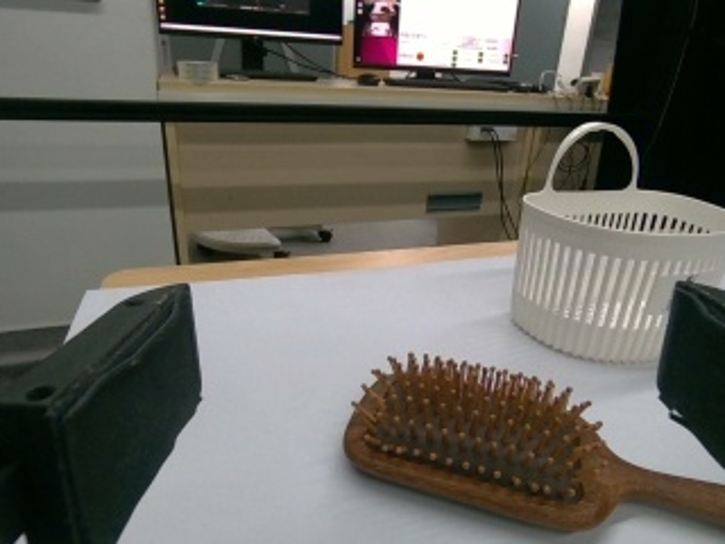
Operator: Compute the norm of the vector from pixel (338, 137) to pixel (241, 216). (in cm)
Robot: 38.1
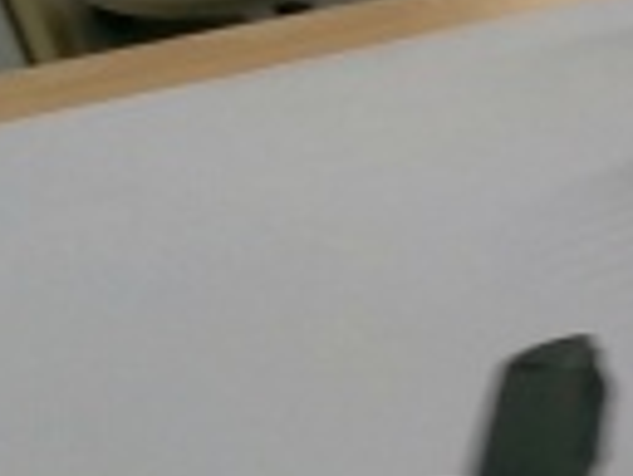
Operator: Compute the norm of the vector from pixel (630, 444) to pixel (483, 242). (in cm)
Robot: 9.1
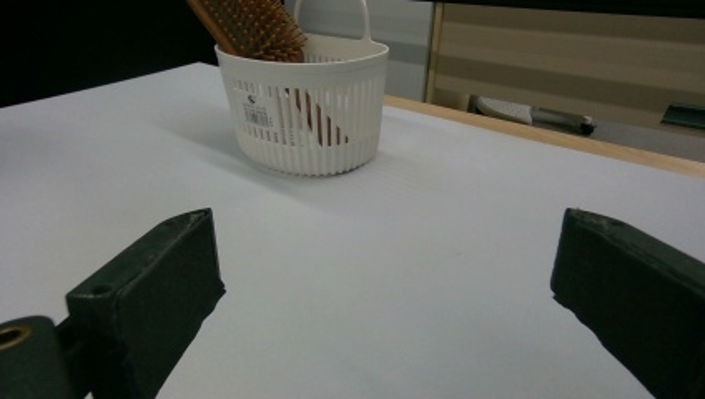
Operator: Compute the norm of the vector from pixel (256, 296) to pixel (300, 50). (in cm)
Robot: 25.3
